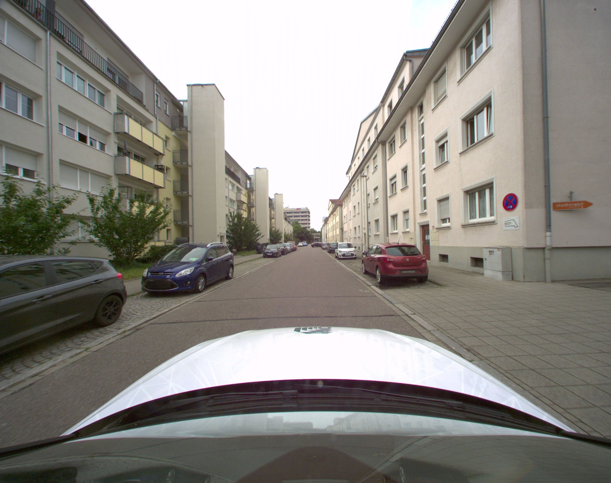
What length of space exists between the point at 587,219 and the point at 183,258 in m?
14.0

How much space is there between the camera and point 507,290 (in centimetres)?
602

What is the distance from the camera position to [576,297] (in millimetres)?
5102

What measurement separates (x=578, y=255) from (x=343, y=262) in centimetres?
1133

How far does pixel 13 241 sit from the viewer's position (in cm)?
740

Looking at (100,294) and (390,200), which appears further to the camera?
(390,200)

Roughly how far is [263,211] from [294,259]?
2683 cm

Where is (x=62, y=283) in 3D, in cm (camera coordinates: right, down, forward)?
(-419, 73, 387)

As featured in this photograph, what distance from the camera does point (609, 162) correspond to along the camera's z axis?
275 inches

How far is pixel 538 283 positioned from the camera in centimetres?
674

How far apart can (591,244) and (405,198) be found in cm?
958

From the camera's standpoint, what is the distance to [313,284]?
8.02 m

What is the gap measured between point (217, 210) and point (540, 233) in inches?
840

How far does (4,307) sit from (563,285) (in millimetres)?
11595

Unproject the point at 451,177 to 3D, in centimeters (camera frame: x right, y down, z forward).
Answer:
(661, -288, 1070)

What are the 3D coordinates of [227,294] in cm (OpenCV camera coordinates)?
(-249, 164, 695)

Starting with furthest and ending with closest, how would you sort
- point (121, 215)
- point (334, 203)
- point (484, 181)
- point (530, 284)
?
point (334, 203)
point (121, 215)
point (484, 181)
point (530, 284)

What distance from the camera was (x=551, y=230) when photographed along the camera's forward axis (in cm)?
703

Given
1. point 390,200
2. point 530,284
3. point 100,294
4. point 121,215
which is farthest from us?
point 390,200

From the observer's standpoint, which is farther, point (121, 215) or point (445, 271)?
point (121, 215)

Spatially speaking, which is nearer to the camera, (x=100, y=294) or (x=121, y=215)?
(x=100, y=294)

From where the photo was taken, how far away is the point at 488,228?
850 centimetres

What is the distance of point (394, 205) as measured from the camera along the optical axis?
18205 millimetres
